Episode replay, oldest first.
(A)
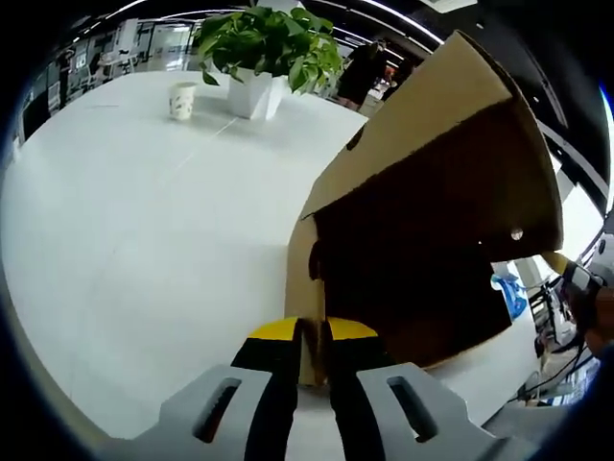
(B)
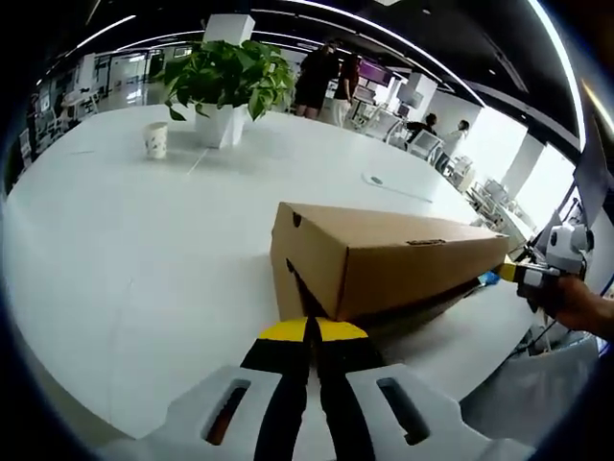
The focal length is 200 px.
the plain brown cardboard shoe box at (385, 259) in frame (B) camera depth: 3.8 in
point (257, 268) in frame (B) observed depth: 10.3 in
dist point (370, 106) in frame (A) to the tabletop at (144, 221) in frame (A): 116.5 in
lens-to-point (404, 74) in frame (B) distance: 197.2 in
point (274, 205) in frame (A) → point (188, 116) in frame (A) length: 13.2 in
